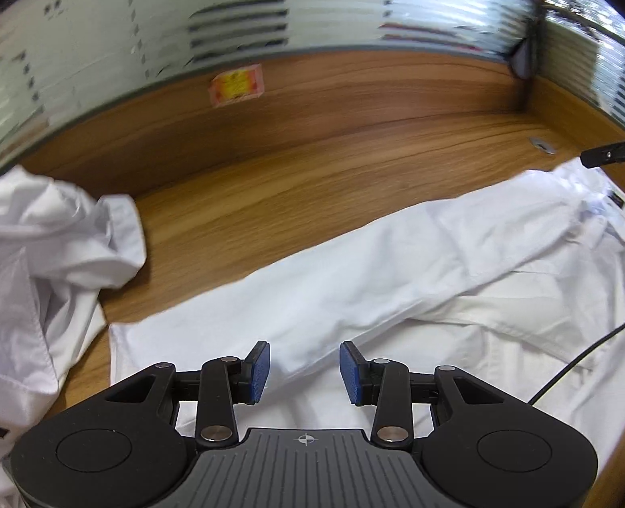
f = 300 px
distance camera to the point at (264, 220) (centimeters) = 31
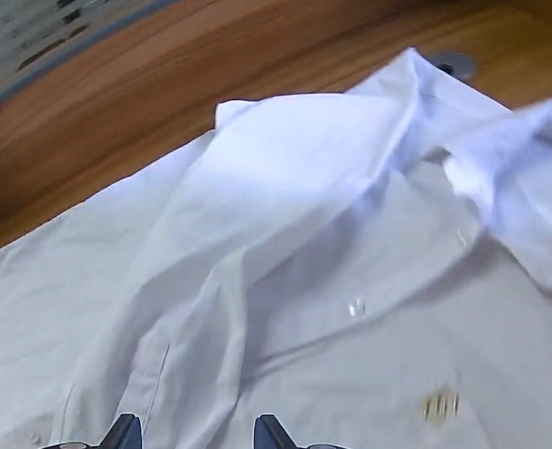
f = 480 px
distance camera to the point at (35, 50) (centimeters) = 52
